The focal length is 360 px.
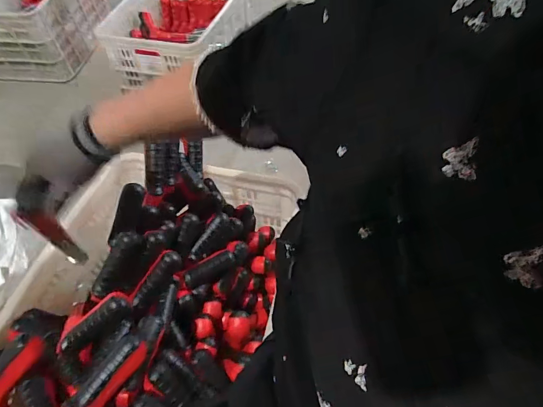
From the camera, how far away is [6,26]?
129.0 centimetres

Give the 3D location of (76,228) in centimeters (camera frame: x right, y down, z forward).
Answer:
(-40.1, 5.1, 74.8)

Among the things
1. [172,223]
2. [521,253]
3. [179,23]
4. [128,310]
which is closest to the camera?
[521,253]

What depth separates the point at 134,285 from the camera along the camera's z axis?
22.11 inches

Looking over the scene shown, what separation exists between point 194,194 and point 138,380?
321mm

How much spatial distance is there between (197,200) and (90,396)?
13.81 inches

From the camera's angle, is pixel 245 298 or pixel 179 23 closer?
pixel 245 298

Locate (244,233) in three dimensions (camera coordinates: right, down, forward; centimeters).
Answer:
(-5.9, 6.7, 80.9)

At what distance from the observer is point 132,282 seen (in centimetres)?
55.9

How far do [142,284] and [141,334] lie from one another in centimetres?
9.0

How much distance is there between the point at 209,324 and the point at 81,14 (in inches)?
58.18

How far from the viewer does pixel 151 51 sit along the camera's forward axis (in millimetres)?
1120

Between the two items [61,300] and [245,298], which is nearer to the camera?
[61,300]

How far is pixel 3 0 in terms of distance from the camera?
4.538 ft

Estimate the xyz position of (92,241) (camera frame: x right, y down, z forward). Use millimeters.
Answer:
(-386, 83, 785)

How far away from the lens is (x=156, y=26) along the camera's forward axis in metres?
1.432

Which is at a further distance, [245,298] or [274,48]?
[245,298]

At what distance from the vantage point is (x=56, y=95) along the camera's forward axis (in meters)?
1.528

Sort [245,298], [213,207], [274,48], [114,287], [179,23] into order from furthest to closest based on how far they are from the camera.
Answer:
1. [179,23]
2. [245,298]
3. [213,207]
4. [114,287]
5. [274,48]

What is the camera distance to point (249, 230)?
2.675 feet

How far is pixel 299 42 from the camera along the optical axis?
0.312 metres

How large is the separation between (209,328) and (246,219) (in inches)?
10.16

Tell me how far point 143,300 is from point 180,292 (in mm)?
70
